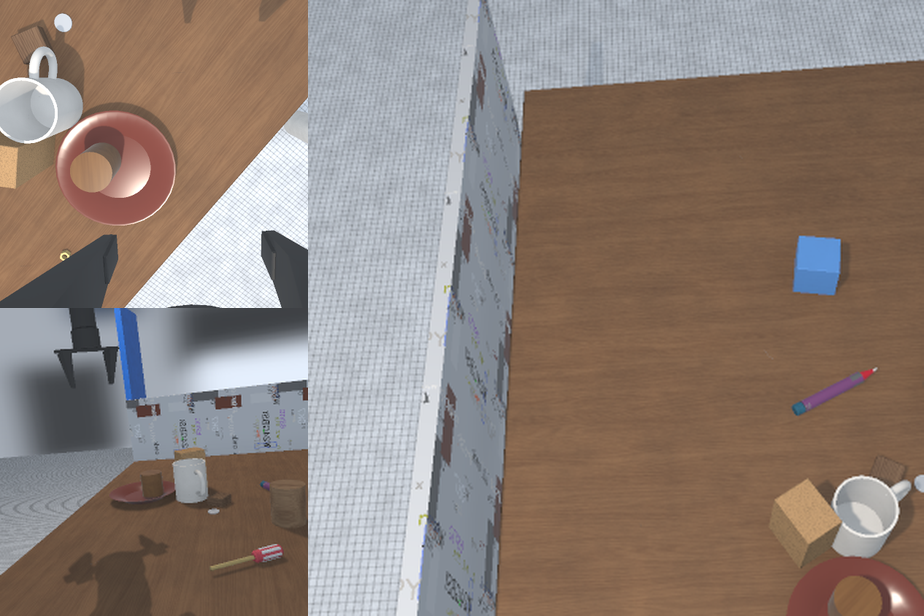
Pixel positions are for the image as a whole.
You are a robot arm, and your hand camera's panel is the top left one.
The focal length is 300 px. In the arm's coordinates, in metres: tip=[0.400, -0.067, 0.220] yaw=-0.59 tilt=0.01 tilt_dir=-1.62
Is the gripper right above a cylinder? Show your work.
Cylinder: at (95, 167)
Spot straight below the gripper: (186, 139)
Error right in the picture: about -0.110 m
Error up in the picture: about -0.021 m
Picture right, in the arm's axes = (cos(yaw), sin(yaw)) = (cos(-0.59), sin(-0.59)) = (0.831, -0.556)
Picture up, in the arm's axes = (-sin(yaw), cos(yaw)) = (0.556, 0.831)
Move = error right * picture right + error up * picture up = -0.110 * (0.831, -0.556) + (-0.021) * (0.556, 0.831) = (-0.103, 0.044) m
Target = tip + move = (0.400, -0.067) + (-0.103, 0.044) = (0.297, -0.023) m
Length of the move = sqrt((-0.103)^2 + 0.044^2) = 0.112 m
Lined up (within 0.02 m)? 0.112 >= 0.02, so no
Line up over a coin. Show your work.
Coin: at (63, 23)
Spot straight below the gripper: (186, 139)
Error right in the picture: about -0.156 m
Error up in the picture: about 0.157 m
Picture right, in the arm's axes = (cos(yaw), sin(yaw)) = (cos(-0.59), sin(-0.59)) = (0.831, -0.556)
Picture up, in the arm's axes = (-sin(yaw), cos(yaw)) = (0.556, 0.831)
Move = error right * picture right + error up * picture up = -0.156 * (0.831, -0.556) + 0.157 * (0.556, 0.831) = (-0.042, 0.217) m
Target = tip + move = (0.400, -0.067) + (-0.042, 0.217) = (0.358, 0.150) m
Length of the move = sqrt((-0.042)^2 + 0.217^2) = 0.221 m
Lined up already (within 0.02 m)? 0.221 >= 0.02, so no
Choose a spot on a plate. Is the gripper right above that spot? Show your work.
Plate: at (134, 175)
Spot straight below the gripper: (186, 139)
Error right in the picture: about -0.075 m
Error up in the picture: about -0.050 m
Picture right, in the arm's axes = (cos(yaw), sin(yaw)) = (cos(-0.59), sin(-0.59)) = (0.831, -0.556)
Picture up, in the arm's axes = (-sin(yaw), cos(yaw)) = (0.556, 0.831)
Move = error right * picture right + error up * picture up = -0.075 * (0.831, -0.556) + (-0.050) * (0.556, 0.831) = (-0.090, 0.000) m
Target = tip + move = (0.400, -0.067) + (-0.090, 0.000) = (0.310, -0.067) m
Length of the move = sqrt((-0.090)^2 + 0.000^2) = 0.090 m
Lined up (within 0.02 m)? 0.090 >= 0.02, so no
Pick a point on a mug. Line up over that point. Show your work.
Mug: at (33, 106)
Spot straight below the gripper: (186, 139)
Error right in the picture: about -0.204 m
Error up in the picture: about 0.051 m
Picture right, in the arm's axes = (cos(yaw), sin(yaw)) = (cos(-0.59), sin(-0.59)) = (0.831, -0.556)
Picture up, in the arm's axes = (-sin(yaw), cos(yaw)) = (0.556, 0.831)
Move = error right * picture right + error up * picture up = -0.204 * (0.831, -0.556) + 0.051 * (0.556, 0.831) = (-0.141, 0.156) m
Target = tip + move = (0.400, -0.067) + (-0.141, 0.156) = (0.259, 0.089) m
Length of the move = sqrt((-0.141)^2 + 0.156^2) = 0.210 m
Lined up already (within 0.02 m)? 0.210 >= 0.02, so no
